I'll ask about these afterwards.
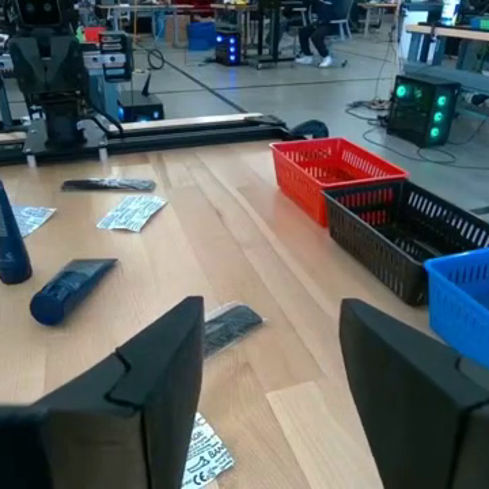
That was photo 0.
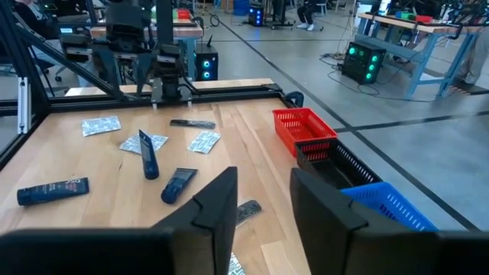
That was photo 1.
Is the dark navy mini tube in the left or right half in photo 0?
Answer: Left
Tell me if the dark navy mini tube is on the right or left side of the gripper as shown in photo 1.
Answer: Left
